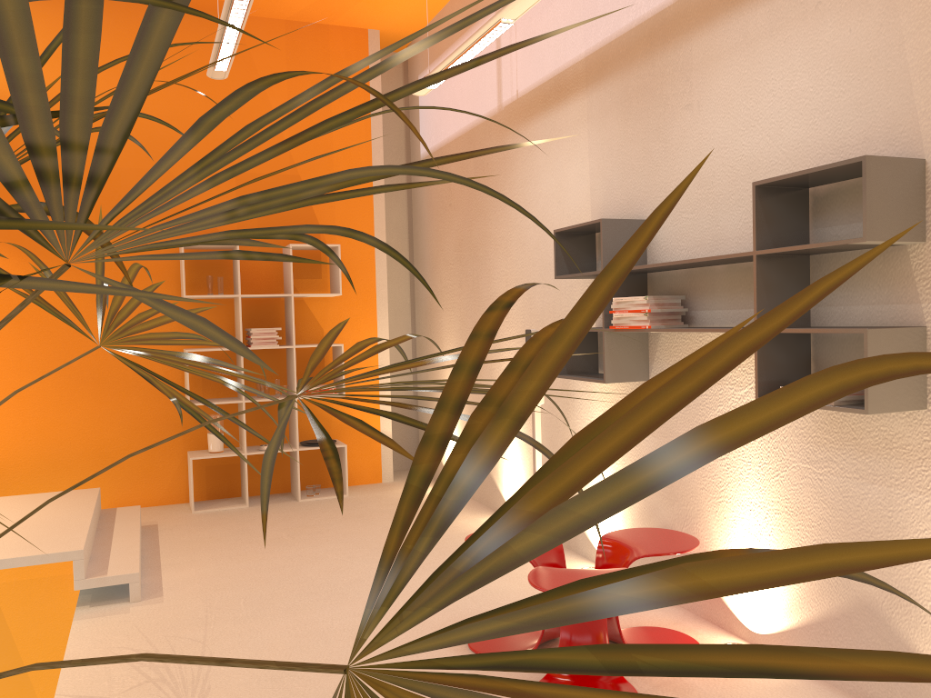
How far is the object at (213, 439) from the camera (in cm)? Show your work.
Edge pixels: (219, 420), (221, 452)
Physical size ~ 24.2 cm
Apparent size = sqrt((221 - 219)**2 + (452 - 420)**2) = 32 px
Focal length ~ 810 px
Distance = focal length * physical size / apparent size = 810 * 24.2 / 32 = 612.6 cm
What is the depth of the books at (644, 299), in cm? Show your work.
Edge pixels: (612, 300), (685, 298)
Physical size ~ 33.5 cm
Apparent size = sqrt((685 - 612)**2 + (300 - 298)**2) = 73 px
Distance = focal length * physical size / apparent size = 810 * 33.5 / 73 = 371.7 cm
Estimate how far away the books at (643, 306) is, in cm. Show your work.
Edge pixels: (610, 306), (681, 304)
Physical size ~ 32.5 cm
Apparent size = sqrt((681 - 610)**2 + (306 - 304)**2) = 71 px
Distance = focal length * physical size / apparent size = 810 * 32.5 / 71 = 370.8 cm
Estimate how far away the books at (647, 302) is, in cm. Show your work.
Edge pixels: (611, 303), (681, 300)
Physical size ~ 31.9 cm
Apparent size = sqrt((681 - 611)**2 + (303 - 300)**2) = 70 px
Distance = focal length * physical size / apparent size = 810 * 31.9 / 70 = 369.1 cm
